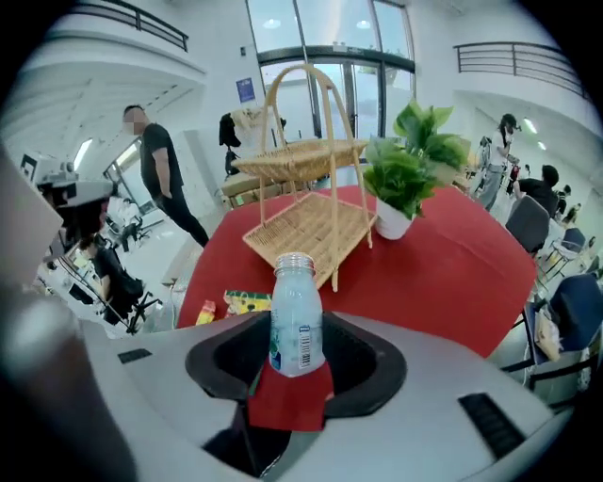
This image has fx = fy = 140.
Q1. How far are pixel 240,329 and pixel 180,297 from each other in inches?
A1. Around 65.6in

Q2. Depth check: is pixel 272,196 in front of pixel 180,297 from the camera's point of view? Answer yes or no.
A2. No

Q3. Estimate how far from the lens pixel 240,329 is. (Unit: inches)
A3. Around 3.0in

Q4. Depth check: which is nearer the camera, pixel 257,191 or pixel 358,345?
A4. Pixel 358,345

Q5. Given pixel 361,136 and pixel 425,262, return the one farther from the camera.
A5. Pixel 361,136

